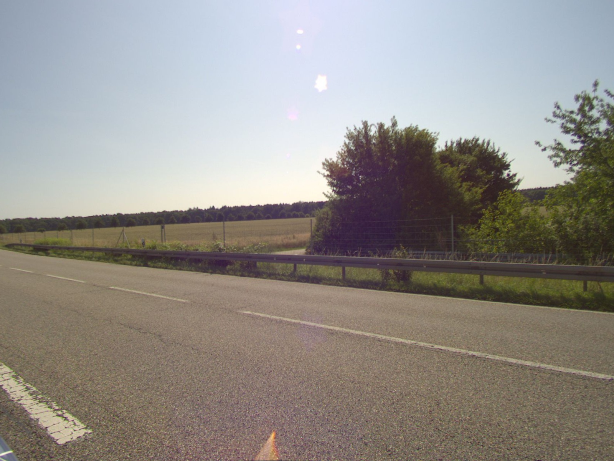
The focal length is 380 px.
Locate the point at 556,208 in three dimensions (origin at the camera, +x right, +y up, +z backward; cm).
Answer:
(874, 77, -1419)

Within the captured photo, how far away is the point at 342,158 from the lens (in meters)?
21.5

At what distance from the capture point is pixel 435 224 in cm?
1895

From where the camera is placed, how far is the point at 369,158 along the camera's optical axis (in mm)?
20464

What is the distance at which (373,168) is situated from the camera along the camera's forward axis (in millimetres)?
19921

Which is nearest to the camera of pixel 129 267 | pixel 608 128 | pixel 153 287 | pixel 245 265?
pixel 153 287

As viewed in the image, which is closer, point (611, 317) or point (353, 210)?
point (611, 317)

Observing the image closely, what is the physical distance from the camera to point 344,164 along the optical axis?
21.6 metres

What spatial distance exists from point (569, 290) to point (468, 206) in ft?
36.8

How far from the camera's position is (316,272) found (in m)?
13.0

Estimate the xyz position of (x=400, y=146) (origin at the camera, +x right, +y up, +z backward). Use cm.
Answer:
(462, 407, -1946)

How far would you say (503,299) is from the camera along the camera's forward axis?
8658 millimetres

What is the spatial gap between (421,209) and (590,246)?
29.7 ft

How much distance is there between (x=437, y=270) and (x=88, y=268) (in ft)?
55.1

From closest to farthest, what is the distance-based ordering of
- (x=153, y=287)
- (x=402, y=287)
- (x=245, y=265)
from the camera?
1. (x=402, y=287)
2. (x=153, y=287)
3. (x=245, y=265)

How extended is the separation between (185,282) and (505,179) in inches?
1495

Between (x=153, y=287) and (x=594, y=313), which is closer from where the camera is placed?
(x=594, y=313)

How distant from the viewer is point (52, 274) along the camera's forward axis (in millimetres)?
15794

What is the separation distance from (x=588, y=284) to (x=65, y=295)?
1269cm

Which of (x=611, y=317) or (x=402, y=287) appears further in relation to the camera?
(x=402, y=287)

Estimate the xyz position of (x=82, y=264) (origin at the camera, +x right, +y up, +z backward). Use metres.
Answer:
(-12.91, -1.92, -21.12)

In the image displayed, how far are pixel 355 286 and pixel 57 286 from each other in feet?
30.6

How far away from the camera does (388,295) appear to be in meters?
9.57
